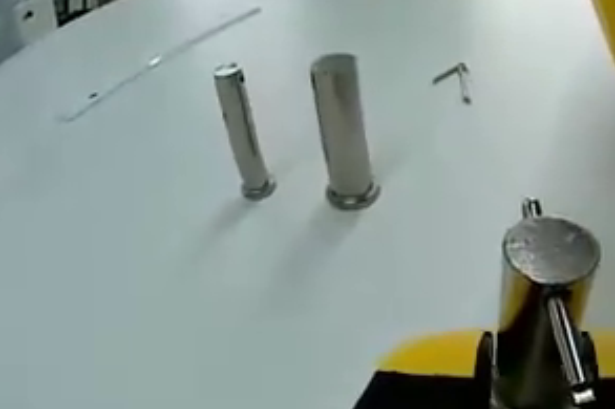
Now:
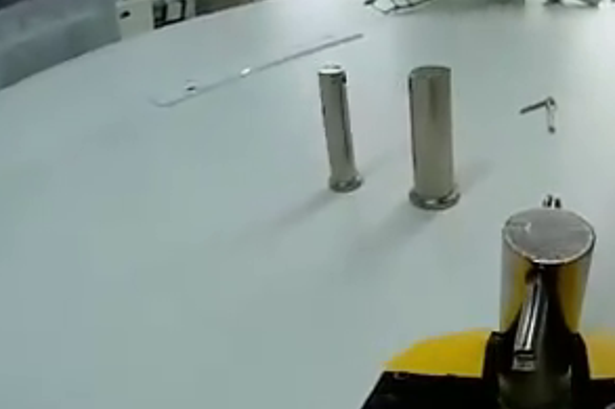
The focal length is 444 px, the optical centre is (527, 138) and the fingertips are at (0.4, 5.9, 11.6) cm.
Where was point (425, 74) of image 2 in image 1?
[328, 67]
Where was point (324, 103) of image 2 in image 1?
[224, 109]
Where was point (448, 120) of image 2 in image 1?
[358, 110]
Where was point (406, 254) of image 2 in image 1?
[331, 260]
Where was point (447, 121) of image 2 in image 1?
[358, 111]
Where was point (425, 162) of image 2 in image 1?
[338, 159]
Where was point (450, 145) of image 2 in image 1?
[363, 137]
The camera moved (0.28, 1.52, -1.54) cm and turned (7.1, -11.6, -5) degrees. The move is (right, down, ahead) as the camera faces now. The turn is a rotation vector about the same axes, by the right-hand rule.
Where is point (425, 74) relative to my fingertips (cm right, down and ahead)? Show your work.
Match in image 1: (328, 67)
Lens distortion: too large to triangulate
Depth ≈ 18.6 cm
Right of the camera ≈ -4.4 cm
Down from the camera ≈ -2.8 cm
From the fingertips = (right, down, depth) - fingertips = (-4.4, -2.8, 18.6) - (0.4, 5.9, 11.6) = (-4.8, -8.7, 7.0) cm
Would closing now pinch that exact spot? no
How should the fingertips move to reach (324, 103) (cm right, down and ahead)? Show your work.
Match in image 1: (224, 109)
Lens distortion: too large to triangulate
Depth ≈ 19.8 cm
Right of the camera ≈ -9.8 cm
Down from the camera ≈ -1.7 cm
From the fingertips = (right, down, depth) - fingertips = (-9.8, -1.7, 19.8) - (0.4, 5.9, 11.6) = (-10.2, -7.6, 8.2) cm
Would closing now pinch that exact spot? no
